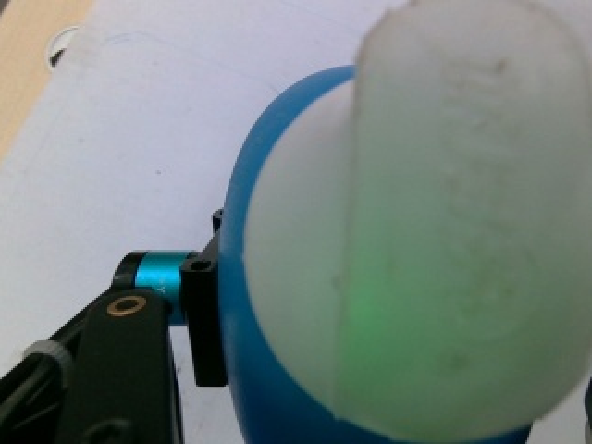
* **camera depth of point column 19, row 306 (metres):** 0.328
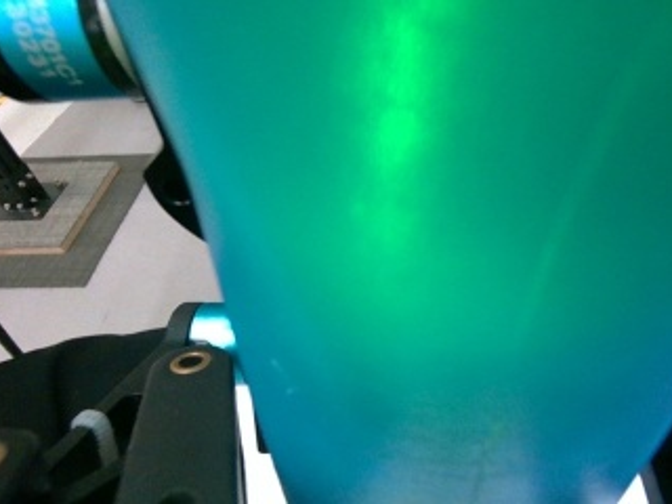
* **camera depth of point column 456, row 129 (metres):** 0.035
